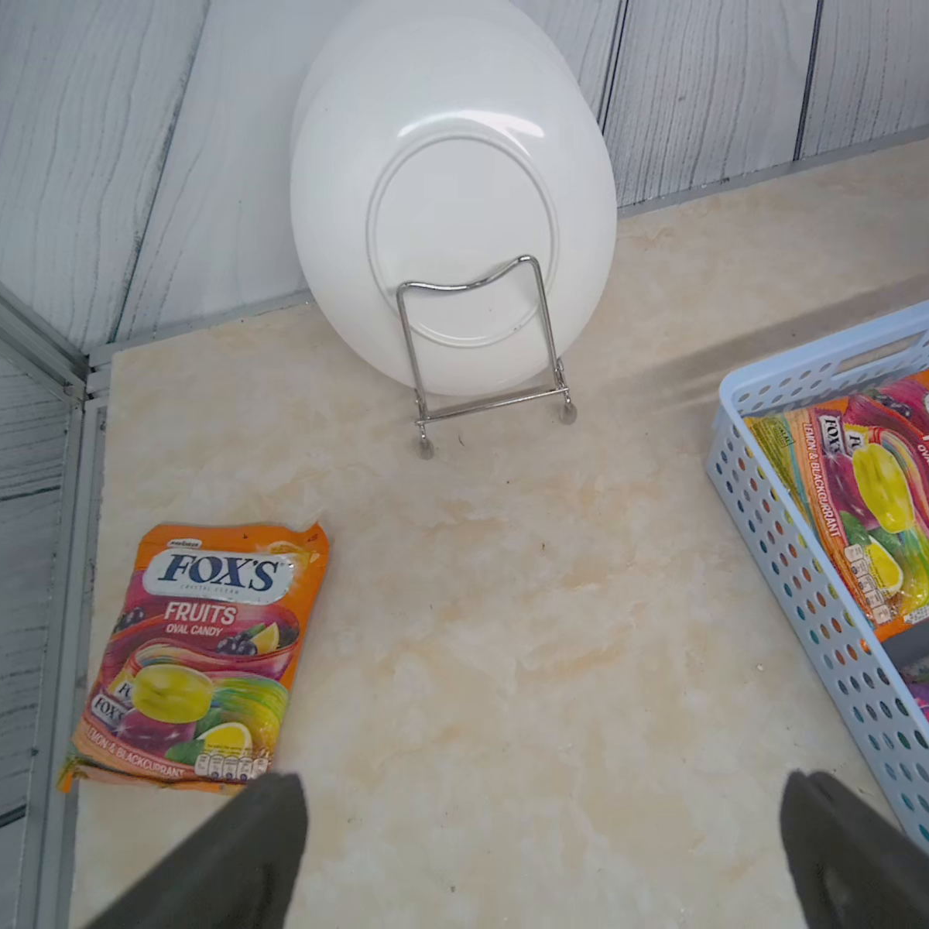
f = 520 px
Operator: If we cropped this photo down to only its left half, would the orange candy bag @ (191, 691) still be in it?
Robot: Yes
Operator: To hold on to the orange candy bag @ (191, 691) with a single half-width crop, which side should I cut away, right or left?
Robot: Right
